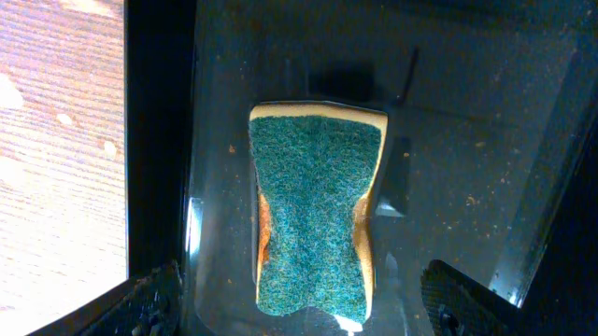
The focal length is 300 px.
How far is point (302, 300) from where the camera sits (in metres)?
0.129

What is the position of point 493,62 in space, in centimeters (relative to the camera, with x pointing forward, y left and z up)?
(12.7, -8.1, 4.5)

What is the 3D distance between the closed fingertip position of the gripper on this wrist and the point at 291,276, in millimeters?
34

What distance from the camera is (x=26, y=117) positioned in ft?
0.525

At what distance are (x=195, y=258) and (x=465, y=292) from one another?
139 mm

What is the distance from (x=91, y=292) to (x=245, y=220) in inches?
4.51

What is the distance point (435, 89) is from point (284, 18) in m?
0.073

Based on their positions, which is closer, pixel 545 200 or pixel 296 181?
pixel 296 181

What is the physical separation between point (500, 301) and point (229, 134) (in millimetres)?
123

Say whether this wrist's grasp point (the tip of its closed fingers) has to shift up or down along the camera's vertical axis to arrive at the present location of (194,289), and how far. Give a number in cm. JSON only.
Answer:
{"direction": "down", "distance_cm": 3.6}

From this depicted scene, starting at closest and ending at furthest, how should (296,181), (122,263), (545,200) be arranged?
(296,181) < (545,200) < (122,263)

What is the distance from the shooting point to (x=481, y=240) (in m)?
0.147

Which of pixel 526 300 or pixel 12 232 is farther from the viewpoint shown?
pixel 12 232

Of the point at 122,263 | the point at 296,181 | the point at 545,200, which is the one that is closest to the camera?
the point at 296,181

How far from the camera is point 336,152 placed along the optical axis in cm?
11.3

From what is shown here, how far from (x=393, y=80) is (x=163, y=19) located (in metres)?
0.099

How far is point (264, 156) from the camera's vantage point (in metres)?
0.116

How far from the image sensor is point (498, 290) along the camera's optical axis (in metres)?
0.153

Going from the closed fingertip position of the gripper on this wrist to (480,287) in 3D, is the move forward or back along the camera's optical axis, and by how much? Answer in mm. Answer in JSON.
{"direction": "back", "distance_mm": 22}

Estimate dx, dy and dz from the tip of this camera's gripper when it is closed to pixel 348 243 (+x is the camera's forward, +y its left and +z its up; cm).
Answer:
(2.7, -2.0, 0.4)

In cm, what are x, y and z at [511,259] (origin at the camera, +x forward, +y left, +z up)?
(14.8, -10.3, -4.5)

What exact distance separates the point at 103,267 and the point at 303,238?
135mm

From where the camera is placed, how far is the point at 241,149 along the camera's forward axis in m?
0.150

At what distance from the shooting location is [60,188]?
0.169m

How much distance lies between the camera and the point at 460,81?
0.428 feet

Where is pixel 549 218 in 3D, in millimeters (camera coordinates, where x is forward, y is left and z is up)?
(140, -116, -23)
